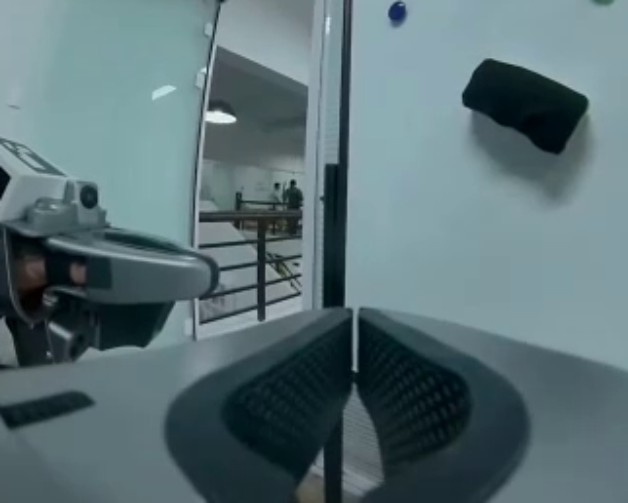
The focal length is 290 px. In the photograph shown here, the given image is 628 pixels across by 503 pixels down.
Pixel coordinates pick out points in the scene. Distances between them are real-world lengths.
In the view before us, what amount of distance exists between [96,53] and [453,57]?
1.646m

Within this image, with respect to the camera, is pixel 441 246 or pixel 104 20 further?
pixel 104 20

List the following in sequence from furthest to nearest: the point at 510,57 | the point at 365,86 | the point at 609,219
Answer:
the point at 365,86, the point at 510,57, the point at 609,219

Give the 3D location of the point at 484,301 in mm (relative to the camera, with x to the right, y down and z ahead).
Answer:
(167, 57, 273)

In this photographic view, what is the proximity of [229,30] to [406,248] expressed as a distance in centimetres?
200.4

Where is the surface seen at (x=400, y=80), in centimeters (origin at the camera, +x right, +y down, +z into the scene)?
(11.0, -21.6, 32.2)

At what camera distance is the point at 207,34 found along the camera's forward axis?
58.21 inches

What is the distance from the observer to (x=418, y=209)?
0.326 metres

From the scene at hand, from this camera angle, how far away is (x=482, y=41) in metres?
0.227

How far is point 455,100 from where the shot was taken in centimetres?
26.8

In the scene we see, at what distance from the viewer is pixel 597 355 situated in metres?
0.192

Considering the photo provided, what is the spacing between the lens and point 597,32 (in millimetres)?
138

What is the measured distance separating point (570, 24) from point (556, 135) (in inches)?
4.74

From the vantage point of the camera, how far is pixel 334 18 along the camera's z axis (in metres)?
0.865

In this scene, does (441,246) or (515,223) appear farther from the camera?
(441,246)

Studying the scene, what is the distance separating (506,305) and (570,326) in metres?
0.063

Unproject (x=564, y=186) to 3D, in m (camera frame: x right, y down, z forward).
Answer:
(0.217, -0.044, 0.198)

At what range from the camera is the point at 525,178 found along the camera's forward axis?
0.739 feet

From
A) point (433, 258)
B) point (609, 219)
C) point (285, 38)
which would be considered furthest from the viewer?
point (285, 38)

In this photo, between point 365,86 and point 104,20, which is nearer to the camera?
point 365,86

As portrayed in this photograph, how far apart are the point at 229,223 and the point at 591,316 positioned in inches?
94.42

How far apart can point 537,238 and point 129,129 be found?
1.670m

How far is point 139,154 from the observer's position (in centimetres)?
136.4
